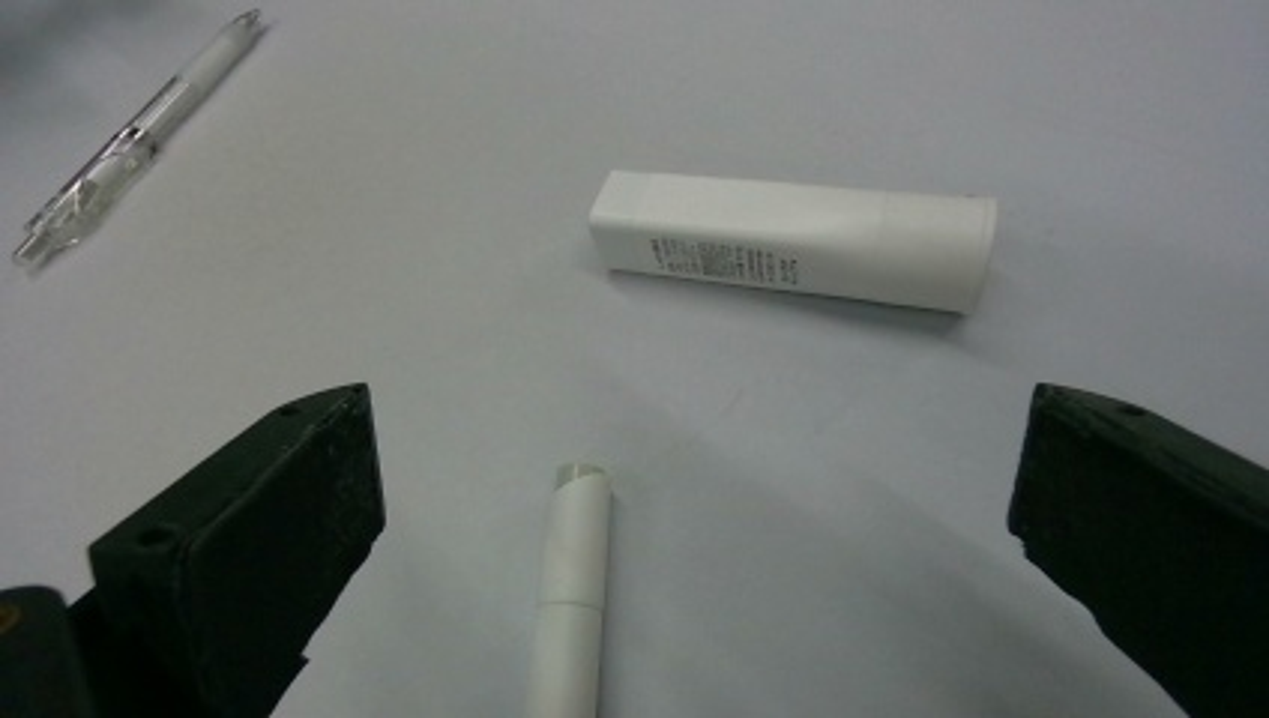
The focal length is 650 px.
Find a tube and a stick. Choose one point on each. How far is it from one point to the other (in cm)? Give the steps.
Tube: at (794, 237), depth ≈ 14.0 cm
Stick: at (579, 596), depth ≈ 12.1 cm
Gap across the image ≈ 8.4 cm
Depth gap = 14.0 − 12.1 = 1.9 cm
Straight-line distance = √(gap across the image² + depth gap²) = √(8.4² + 1.9²) = 8.6 cm
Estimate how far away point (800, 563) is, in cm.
12.4
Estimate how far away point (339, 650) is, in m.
0.133
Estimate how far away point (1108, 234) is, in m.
0.148
